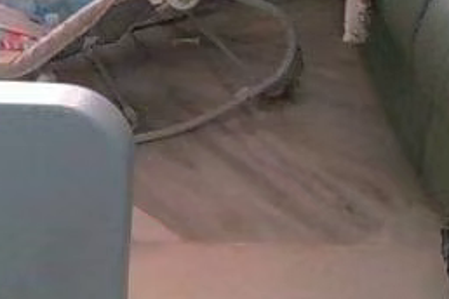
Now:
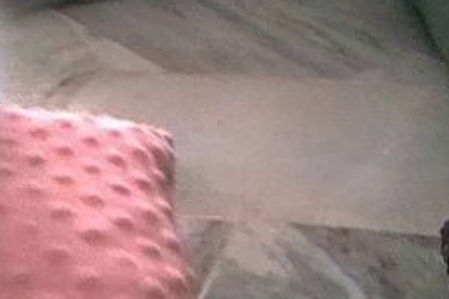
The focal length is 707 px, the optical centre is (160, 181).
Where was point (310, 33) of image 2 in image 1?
[318, 188]
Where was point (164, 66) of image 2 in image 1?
[180, 235]
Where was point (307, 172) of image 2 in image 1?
out of view
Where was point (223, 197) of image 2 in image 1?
out of view
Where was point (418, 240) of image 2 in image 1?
out of view
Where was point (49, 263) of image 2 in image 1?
out of view
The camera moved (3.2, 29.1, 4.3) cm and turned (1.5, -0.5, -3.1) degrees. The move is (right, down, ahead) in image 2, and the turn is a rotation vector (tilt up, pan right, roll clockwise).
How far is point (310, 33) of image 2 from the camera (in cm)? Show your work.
In image 1: (318, 188)
Lens distortion: small
Without the rotation = (318, 188) rotated by (-1.5, 0.5, 3.1) degrees = (323, 215)
Disparity in y = 215 − 33 = 182 px
Pixels from centre = 215 − 181 = 34 px
Depth = (focal length × move down − pixels from centre × move ahead) / disparity = (707 × 29.1 − 34 × 4.3) / 182 = (20573.7 − 146.2) / 182 = 20427.5 / 182 = 112.2 cm
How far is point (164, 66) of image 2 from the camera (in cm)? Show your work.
In image 1: (180, 235)
Lens distortion: small
Without the rotation = (180, 235) rotated by (-1.5, 0.5, 3.1) degrees = (183, 255)
Disparity in y = 255 − 66 = 189 px
Pixels from centre = 255 − 181 = 74 px
Depth = (focal length × move down − pixels from centre × move ahead) / disparity = (707 × 29.1 − 74 × 4.3) / 189 = (20573.7 − 318.2) / 189 = 20255.5 / 189 = 107.2 cm
